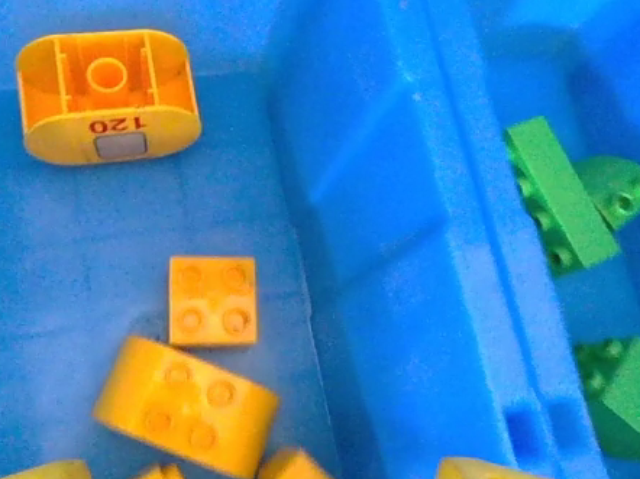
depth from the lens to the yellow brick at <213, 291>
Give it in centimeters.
It's 20.4 centimeters away.
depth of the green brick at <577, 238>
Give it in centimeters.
It's 22.2 centimeters away.
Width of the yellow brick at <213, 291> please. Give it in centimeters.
The yellow brick at <213, 291>: about 3.0 centimeters.
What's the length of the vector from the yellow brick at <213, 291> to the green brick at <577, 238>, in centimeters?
The distance is about 14.4 centimeters.
